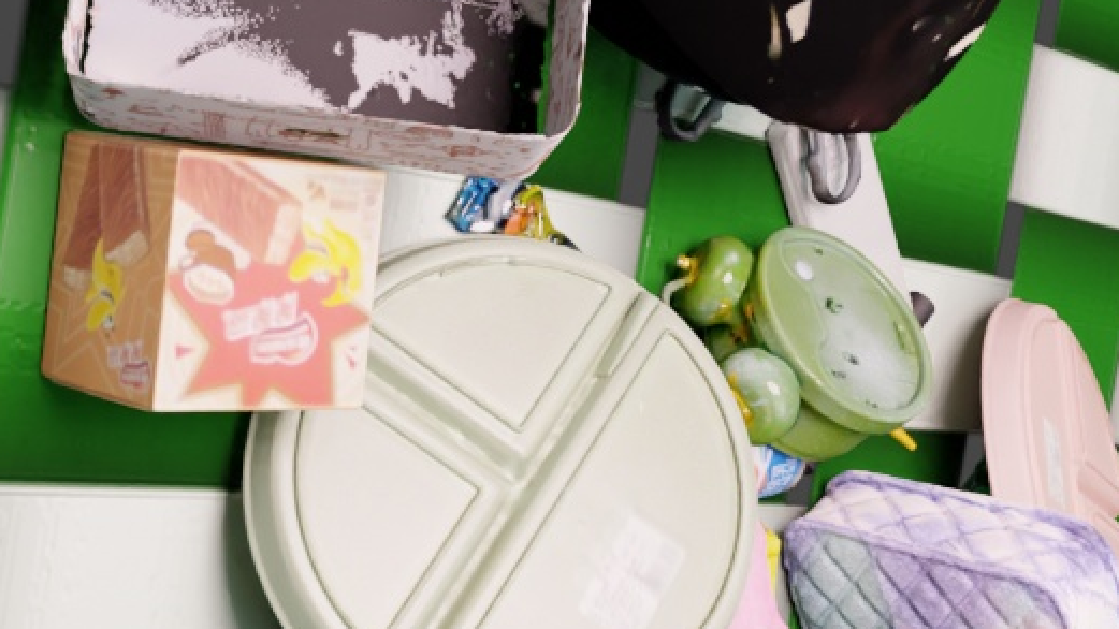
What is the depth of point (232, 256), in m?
0.702
